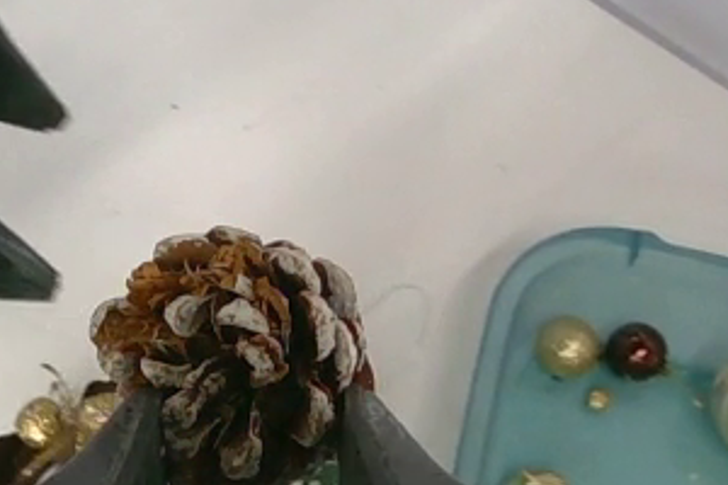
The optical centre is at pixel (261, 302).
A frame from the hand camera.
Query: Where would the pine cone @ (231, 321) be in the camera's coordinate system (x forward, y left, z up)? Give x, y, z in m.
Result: 0.140, 0.004, -0.003
